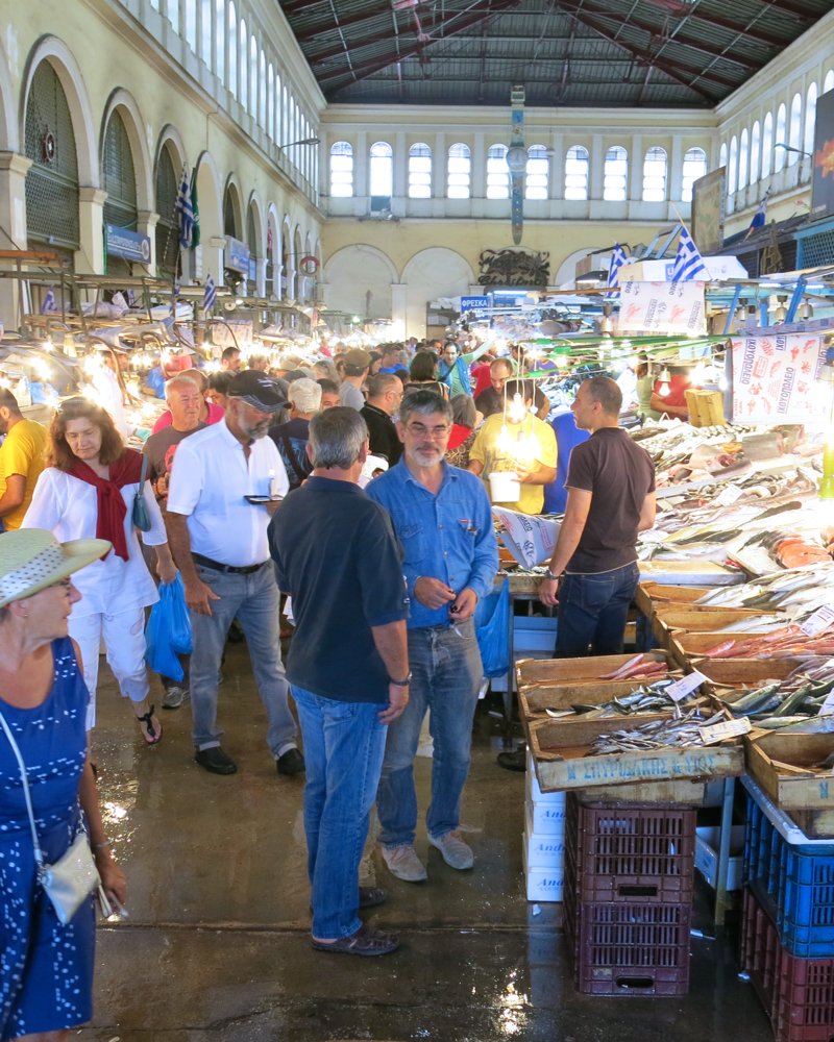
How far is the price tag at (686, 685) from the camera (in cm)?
380.3
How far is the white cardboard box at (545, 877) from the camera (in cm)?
380.5
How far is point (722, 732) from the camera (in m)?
3.344
